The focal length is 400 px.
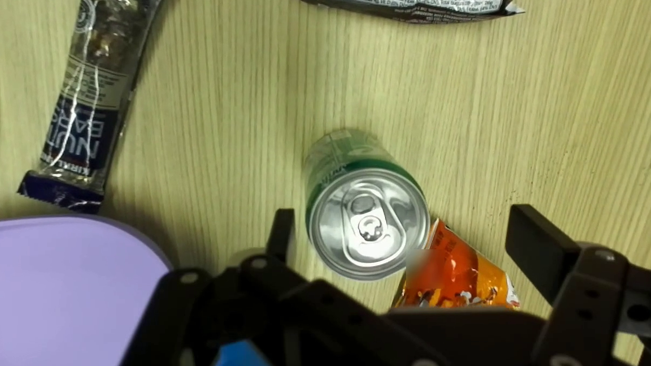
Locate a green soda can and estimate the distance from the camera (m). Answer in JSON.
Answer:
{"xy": [369, 225], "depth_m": 0.170}

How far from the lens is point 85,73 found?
22.8cm

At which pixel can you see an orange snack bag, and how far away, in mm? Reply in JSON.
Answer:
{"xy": [464, 274], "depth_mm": 268}

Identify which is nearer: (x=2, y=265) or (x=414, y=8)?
(x=414, y=8)

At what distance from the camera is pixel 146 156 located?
0.264 meters

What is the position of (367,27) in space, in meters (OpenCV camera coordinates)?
(0.027, -0.098, 0.251)

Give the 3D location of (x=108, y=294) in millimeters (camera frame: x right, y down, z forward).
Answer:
(-157, 81, 288)

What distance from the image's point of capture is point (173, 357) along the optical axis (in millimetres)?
82

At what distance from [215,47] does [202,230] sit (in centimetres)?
12.5

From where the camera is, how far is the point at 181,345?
85 mm

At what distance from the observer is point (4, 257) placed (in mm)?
277

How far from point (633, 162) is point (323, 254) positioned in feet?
0.861

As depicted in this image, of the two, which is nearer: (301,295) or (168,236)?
(301,295)

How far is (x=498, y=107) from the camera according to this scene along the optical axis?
27.3 cm

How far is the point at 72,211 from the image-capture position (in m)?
0.269

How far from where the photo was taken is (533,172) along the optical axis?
0.950ft

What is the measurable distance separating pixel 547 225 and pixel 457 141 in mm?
147

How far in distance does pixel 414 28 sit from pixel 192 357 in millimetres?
232
